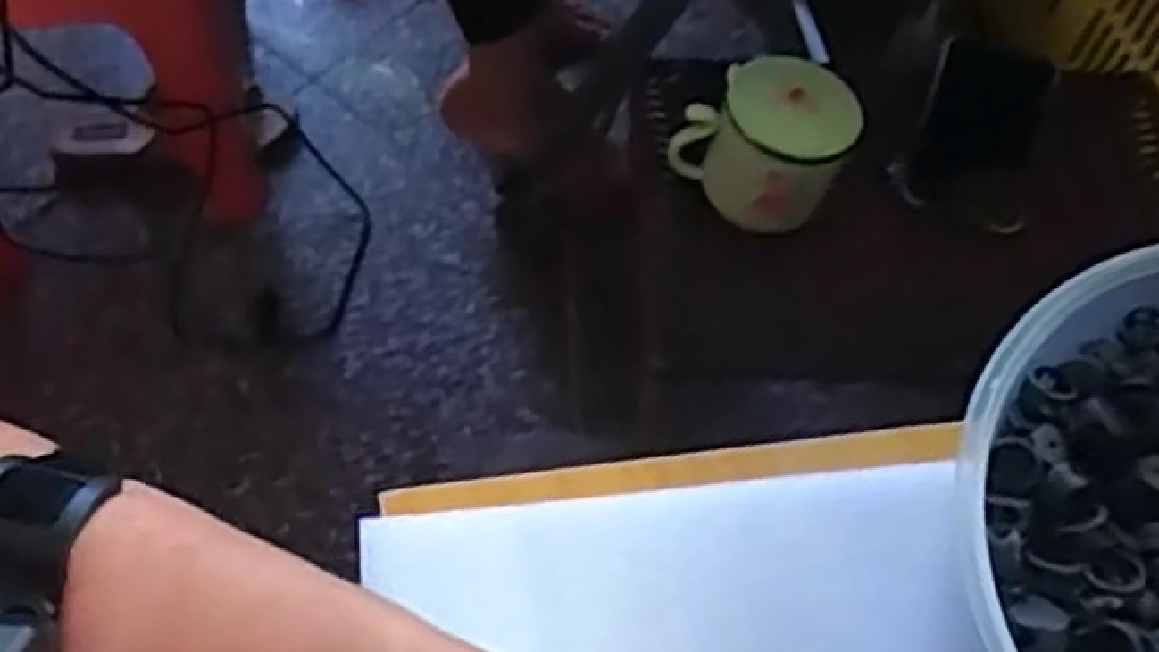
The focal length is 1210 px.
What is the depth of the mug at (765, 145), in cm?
78.4
